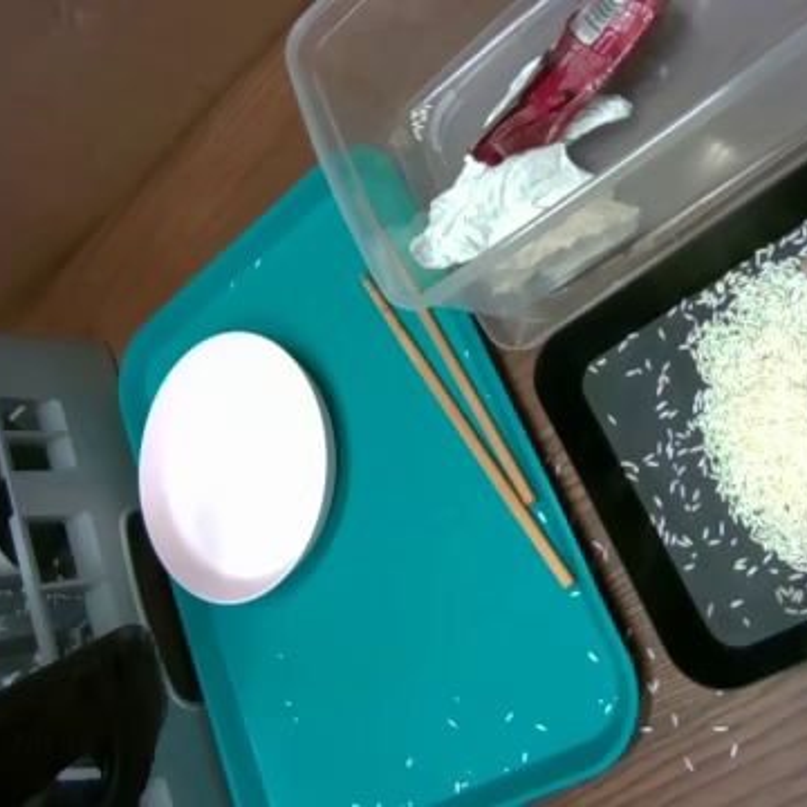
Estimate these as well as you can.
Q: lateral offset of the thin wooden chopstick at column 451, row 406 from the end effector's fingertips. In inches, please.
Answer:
Left by 1.4 inches
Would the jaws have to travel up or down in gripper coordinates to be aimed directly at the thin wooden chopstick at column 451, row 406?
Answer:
Down
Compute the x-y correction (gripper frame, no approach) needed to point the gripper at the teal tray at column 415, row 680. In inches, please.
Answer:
Left by 2.2 inches and down by 10.3 inches
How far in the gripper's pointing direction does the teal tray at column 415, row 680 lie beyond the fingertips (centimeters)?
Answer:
25.4 centimeters
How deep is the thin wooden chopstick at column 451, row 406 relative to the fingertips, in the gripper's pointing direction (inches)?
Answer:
12.7 inches
